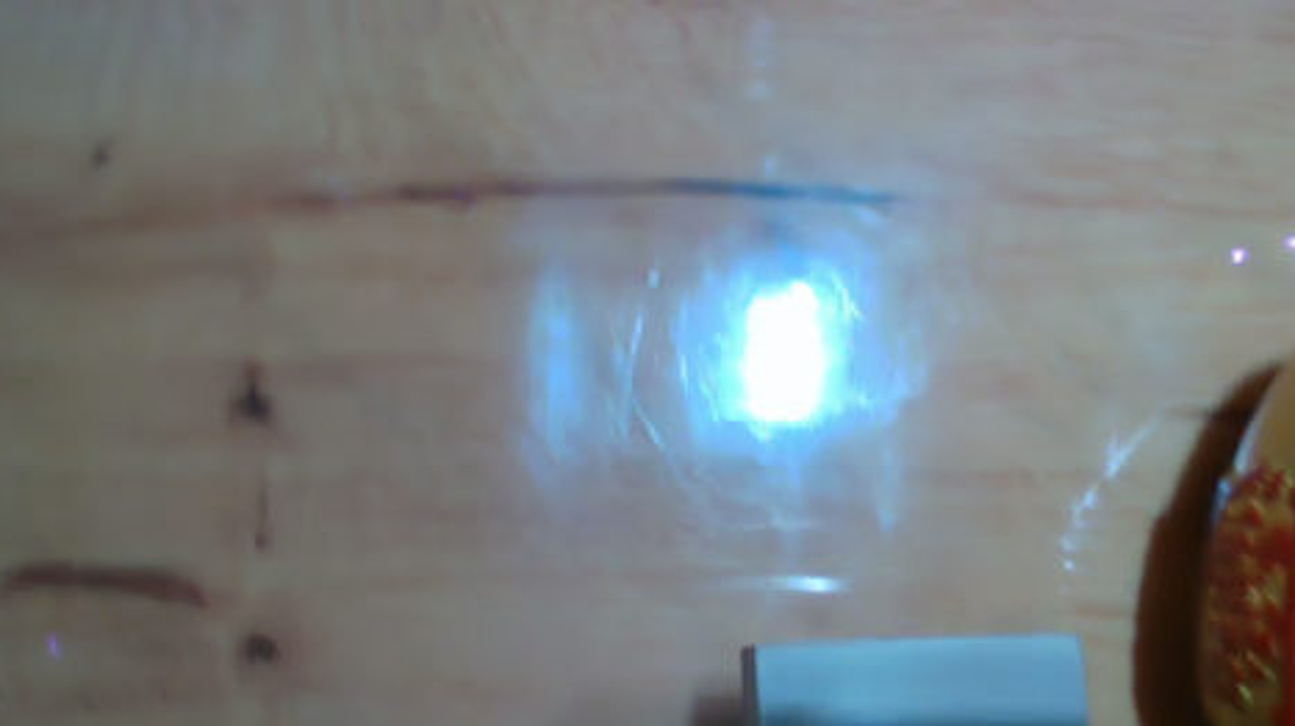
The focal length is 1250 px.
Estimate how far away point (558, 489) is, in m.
0.37
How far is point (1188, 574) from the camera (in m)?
0.36
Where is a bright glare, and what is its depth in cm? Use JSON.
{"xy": [783, 364], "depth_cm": 36.7}
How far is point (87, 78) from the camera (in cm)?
36.9
